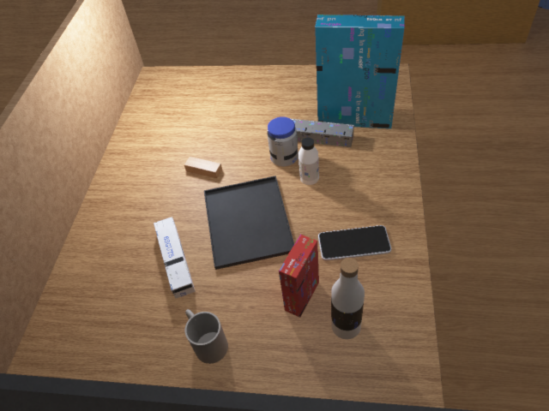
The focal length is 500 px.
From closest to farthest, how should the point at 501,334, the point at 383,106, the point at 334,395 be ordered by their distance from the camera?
the point at 334,395
the point at 383,106
the point at 501,334

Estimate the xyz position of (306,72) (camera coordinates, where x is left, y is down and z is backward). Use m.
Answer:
(-0.100, -0.416, -1.547)

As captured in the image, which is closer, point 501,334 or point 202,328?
point 202,328

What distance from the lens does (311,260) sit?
3.152 feet

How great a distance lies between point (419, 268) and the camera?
107.6 cm

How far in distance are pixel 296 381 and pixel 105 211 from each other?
2.134 feet

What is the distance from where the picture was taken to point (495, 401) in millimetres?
1771

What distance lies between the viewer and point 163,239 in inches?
44.82

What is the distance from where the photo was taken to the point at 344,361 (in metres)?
0.961

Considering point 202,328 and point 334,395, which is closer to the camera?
point 334,395

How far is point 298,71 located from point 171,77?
40.8cm

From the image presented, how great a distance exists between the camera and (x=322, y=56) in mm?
1211

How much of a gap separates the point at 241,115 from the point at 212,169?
24.7 centimetres

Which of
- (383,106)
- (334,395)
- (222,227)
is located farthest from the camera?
(383,106)

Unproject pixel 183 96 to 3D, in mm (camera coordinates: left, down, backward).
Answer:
(281, -337, -1526)

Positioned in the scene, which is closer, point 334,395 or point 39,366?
point 334,395

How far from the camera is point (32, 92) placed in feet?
3.497

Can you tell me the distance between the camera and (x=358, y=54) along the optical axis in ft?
3.905

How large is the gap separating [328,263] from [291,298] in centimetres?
16.4

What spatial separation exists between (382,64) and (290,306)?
0.625 metres

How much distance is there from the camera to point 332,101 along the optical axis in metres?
1.315

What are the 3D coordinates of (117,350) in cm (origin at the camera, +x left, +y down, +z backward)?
(32.3, 29.9, -101.8)

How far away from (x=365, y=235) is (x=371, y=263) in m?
0.072
